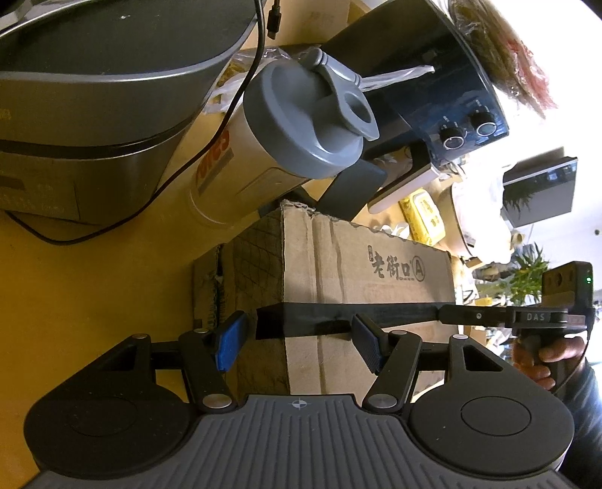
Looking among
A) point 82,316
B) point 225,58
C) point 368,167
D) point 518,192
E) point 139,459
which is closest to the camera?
point 139,459

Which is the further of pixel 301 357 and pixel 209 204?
pixel 209 204

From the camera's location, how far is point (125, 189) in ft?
0.45

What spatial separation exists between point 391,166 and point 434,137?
3.57 inches

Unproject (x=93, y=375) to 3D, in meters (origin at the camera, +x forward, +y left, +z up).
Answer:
(0.065, 0.061, -0.030)

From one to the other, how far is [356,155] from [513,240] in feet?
7.12

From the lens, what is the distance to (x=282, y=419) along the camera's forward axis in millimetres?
59

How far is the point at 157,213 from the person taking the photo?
0.24m

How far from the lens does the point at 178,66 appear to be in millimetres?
73

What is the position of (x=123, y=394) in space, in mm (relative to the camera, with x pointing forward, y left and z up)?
(61, 47, -32)

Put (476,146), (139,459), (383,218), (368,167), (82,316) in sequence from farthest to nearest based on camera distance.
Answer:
(383,218), (476,146), (368,167), (82,316), (139,459)

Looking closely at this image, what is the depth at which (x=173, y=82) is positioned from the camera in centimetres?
7.6

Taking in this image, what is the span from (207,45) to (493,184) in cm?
60.4

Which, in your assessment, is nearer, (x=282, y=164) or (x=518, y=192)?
(x=282, y=164)

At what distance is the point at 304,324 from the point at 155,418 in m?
0.09

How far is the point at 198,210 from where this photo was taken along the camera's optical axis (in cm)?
24.6

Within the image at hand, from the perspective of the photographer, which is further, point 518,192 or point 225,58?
point 518,192

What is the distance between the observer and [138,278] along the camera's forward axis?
0.718 feet

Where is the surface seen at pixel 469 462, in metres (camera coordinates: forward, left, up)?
(0.041, -0.036, -0.039)

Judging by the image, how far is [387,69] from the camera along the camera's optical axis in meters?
0.25

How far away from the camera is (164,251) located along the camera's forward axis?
23.8cm

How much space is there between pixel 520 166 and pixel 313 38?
102.1 centimetres

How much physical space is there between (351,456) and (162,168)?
0.577 ft
